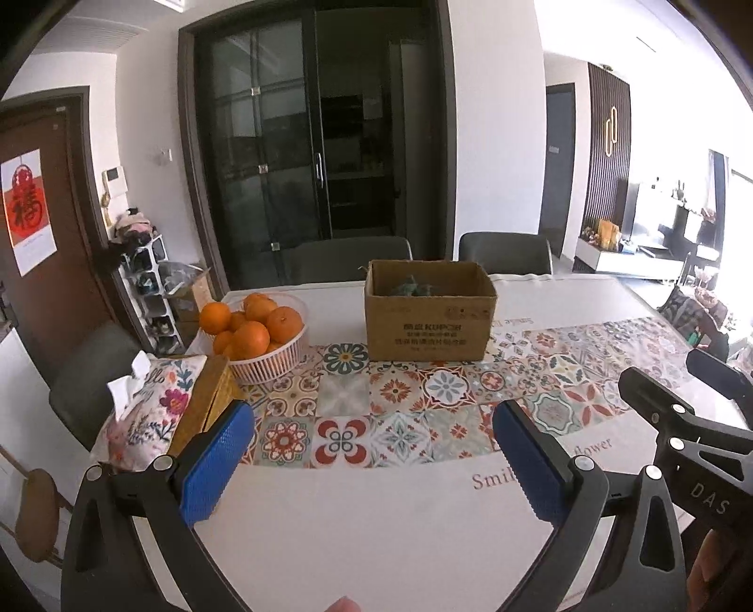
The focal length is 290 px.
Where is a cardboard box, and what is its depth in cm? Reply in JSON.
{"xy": [448, 326], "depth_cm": 50.6}
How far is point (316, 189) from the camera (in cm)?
154.9
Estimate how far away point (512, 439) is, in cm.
9.1
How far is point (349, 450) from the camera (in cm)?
41.1
